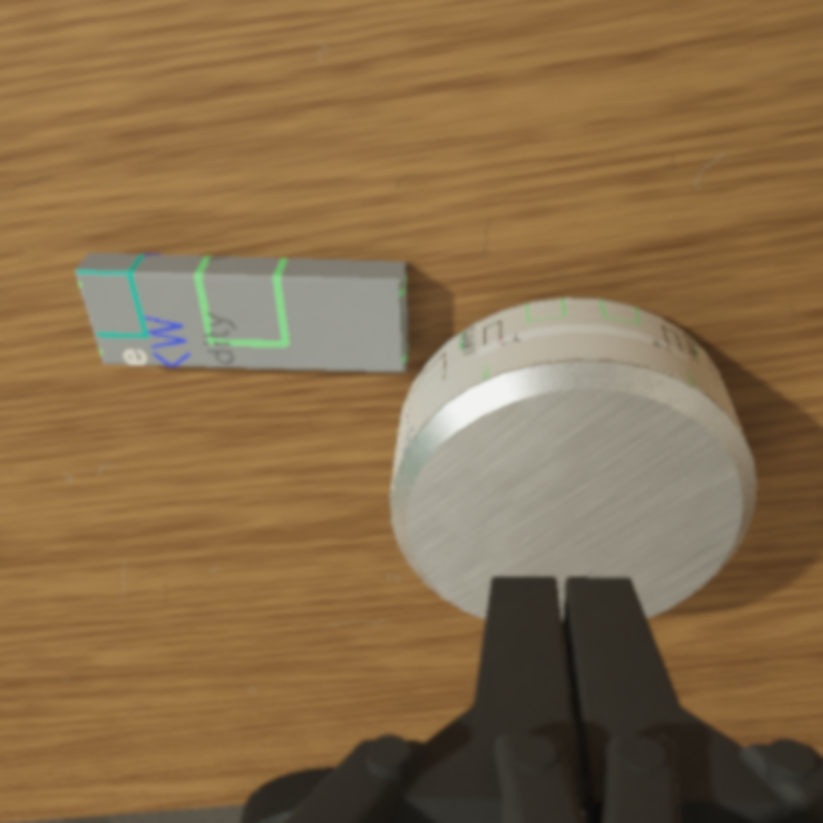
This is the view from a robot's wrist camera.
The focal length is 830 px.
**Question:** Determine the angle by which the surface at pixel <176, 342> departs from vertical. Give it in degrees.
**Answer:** 90

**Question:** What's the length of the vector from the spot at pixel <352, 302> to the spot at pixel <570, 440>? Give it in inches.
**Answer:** 2.2

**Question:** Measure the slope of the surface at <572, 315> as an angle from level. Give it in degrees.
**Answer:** 90

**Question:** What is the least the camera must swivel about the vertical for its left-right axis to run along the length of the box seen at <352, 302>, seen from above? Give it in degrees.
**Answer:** 1

